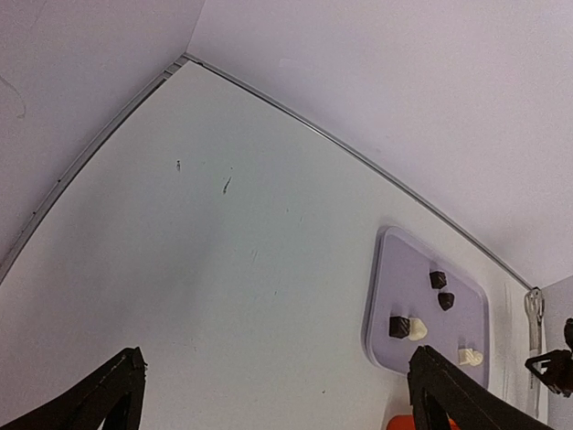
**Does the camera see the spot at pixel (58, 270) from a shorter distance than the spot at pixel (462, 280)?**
Yes.

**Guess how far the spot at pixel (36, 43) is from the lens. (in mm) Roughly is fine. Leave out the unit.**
139

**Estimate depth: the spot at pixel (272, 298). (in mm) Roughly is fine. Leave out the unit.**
326

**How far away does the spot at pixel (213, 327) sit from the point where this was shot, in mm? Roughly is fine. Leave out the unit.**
280

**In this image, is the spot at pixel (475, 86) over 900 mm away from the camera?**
No.

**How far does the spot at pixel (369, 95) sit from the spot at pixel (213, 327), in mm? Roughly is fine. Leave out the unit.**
402

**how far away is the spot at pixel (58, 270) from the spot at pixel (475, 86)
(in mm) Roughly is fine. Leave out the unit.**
581

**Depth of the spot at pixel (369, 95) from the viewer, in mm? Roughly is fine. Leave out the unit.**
459

